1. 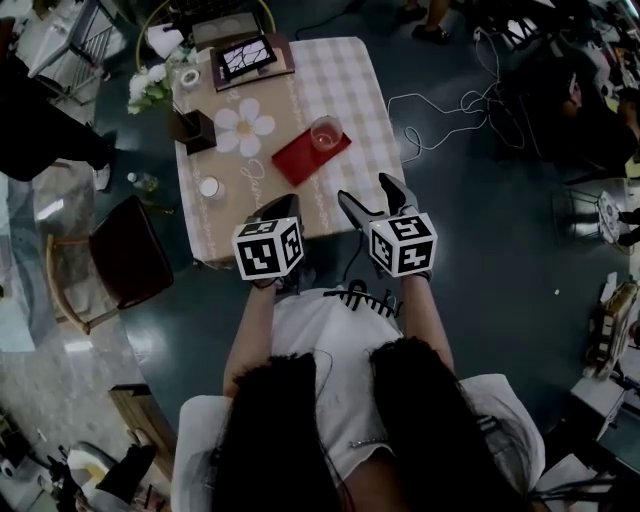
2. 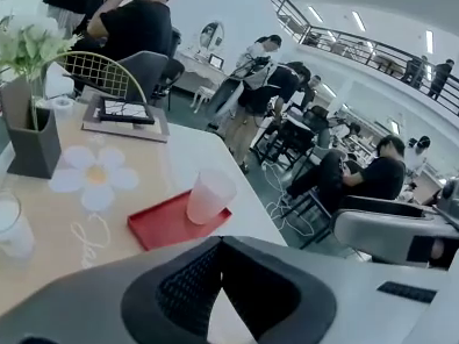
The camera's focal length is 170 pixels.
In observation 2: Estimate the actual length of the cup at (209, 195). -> 11.2 centimeters
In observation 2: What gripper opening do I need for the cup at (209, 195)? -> 6.8 centimeters
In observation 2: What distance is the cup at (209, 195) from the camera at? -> 29.5 centimeters
